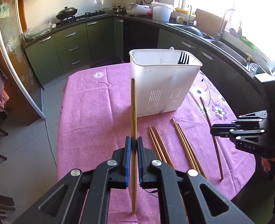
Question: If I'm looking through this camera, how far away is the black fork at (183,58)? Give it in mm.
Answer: Its depth is about 231 mm.

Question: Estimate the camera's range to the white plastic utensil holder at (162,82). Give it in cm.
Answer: Around 21.2 cm.

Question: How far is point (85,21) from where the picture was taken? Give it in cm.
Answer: About 102.8 cm from the camera.

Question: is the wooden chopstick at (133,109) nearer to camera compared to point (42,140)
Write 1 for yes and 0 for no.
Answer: 1

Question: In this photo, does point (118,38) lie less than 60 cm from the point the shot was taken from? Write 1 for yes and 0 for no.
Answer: 0

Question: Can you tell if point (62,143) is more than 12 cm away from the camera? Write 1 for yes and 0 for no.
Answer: 1

